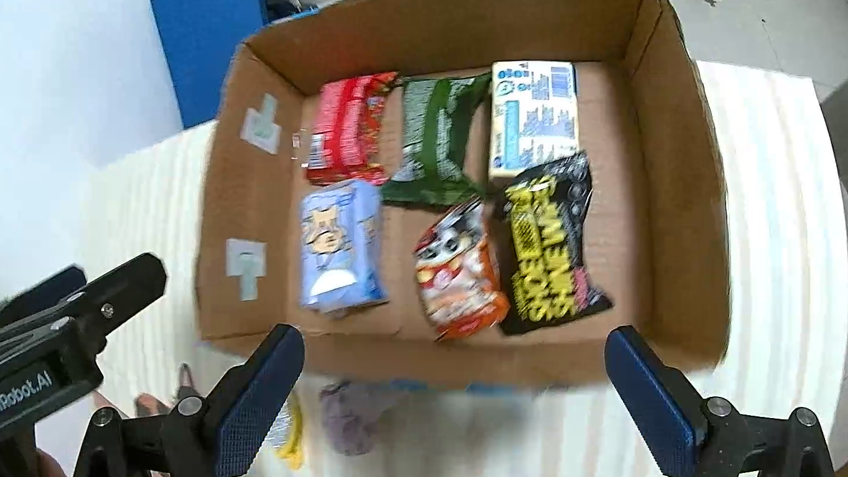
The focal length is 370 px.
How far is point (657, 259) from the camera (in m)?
0.23
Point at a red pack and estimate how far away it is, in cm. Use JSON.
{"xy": [347, 131], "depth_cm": 26.8}
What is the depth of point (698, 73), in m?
0.16
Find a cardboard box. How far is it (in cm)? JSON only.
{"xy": [679, 154], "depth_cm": 18.8}
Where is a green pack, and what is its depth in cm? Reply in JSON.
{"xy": [438, 142], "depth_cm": 24.2}
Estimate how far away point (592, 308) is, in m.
0.23
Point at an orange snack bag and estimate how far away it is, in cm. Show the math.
Position in the image: (459, 275)
Edges: (444, 216), (472, 334)
Size in pixels = √((472 − 444)² + (334 − 216)²) = 121 px
Physical size ≈ 8.2 cm
Depth = focal length × physical size ÷ size in pixels = 370 × 8.2 ÷ 121 = 25.1 cm
